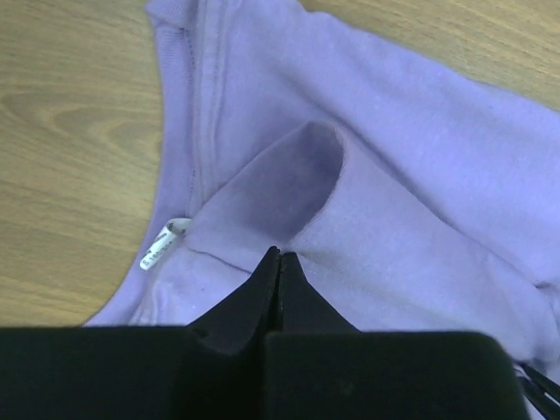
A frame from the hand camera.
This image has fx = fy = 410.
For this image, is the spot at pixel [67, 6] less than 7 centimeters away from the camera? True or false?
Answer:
False
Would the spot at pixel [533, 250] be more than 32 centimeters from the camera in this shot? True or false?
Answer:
False
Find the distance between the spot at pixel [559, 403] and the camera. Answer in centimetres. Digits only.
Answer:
19.5
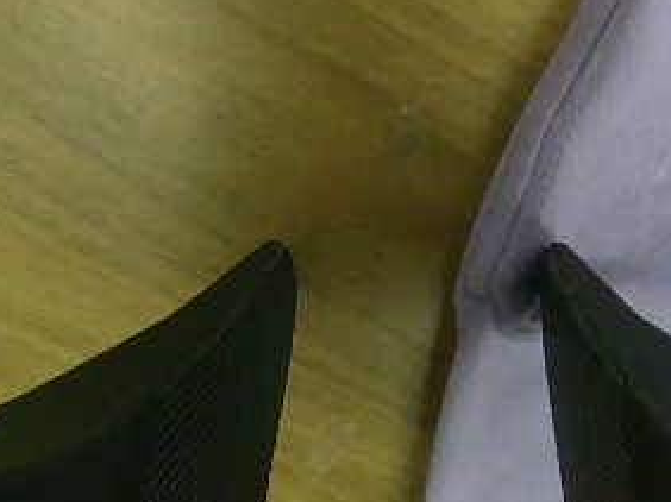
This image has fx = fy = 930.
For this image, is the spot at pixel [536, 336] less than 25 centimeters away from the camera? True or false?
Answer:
True
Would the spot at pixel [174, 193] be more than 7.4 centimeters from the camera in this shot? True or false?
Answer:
True
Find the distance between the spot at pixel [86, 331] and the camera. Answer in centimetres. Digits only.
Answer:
16.4
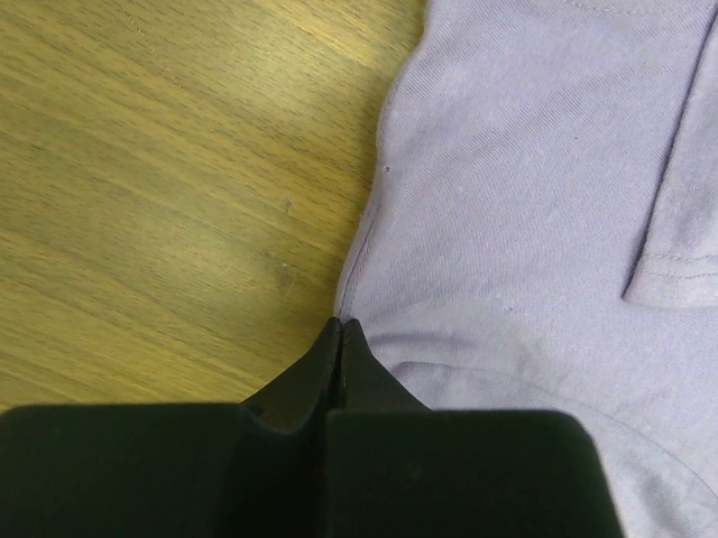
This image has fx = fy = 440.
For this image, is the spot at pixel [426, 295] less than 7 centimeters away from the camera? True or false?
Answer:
False
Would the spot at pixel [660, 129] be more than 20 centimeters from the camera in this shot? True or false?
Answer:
False
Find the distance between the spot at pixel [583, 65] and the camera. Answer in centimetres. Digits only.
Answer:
13.2
